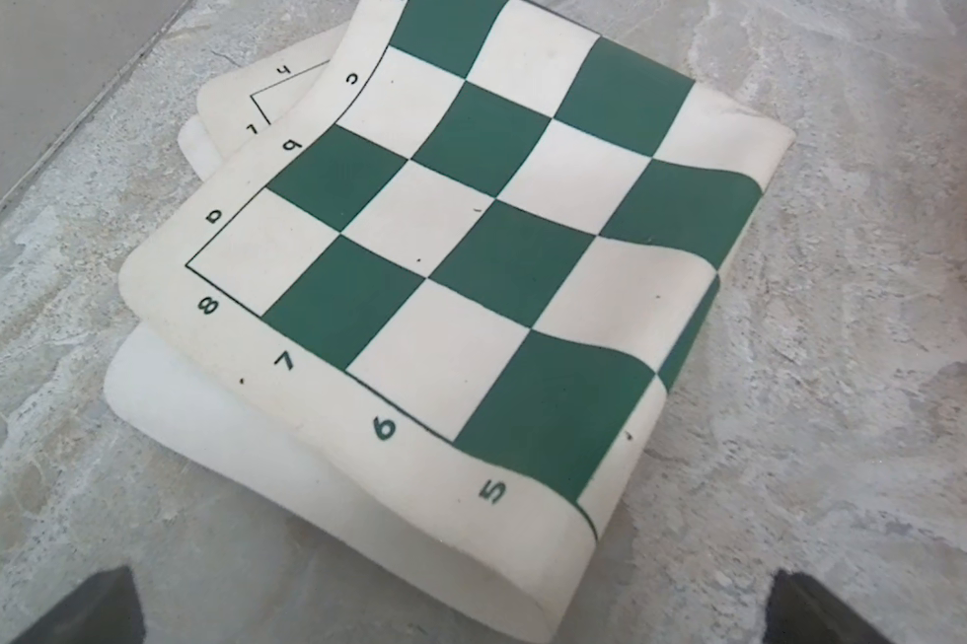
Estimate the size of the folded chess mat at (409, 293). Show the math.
Real span ≈ 17.9 cm
Edges: (302, 517), (547, 10)
Apparent span = √((547 − 302)² + (517 − 10)²) = 563 px
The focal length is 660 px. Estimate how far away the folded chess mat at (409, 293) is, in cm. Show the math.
Distance = focal length × real span ÷ apparent span = 660 × 17.9 ÷ 563 = 21.0 cm
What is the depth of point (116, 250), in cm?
23.0
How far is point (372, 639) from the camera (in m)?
0.152
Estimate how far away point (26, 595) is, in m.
0.163
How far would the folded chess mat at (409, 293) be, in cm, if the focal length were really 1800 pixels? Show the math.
Distance = focal length × real span ÷ apparent span = 1800 × 17.9 ÷ 563 = 57.2 cm
